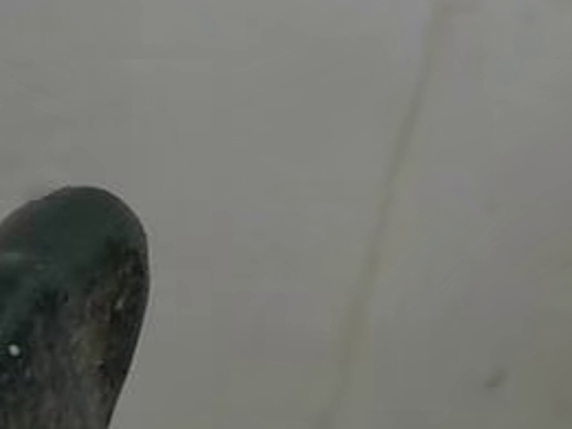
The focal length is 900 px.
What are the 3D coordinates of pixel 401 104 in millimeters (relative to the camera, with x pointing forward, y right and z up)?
(660, 86, 82)

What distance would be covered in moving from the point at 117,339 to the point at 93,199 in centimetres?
1.6

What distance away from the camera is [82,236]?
3.56 inches

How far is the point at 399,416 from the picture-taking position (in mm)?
793

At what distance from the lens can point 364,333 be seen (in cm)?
75.5

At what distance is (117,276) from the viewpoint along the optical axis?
0.308 feet

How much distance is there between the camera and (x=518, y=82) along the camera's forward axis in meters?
0.646

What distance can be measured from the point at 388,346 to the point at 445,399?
7.6cm

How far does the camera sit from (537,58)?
0.637m

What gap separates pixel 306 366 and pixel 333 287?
82 mm

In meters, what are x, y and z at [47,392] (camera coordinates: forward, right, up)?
(0.076, -0.019, -0.014)

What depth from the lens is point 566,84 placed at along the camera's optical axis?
2.112 feet

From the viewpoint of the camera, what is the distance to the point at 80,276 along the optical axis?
3.32 inches

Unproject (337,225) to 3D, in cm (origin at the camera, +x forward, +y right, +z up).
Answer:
(71.0, 4.2, -0.9)

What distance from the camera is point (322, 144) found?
67.9cm
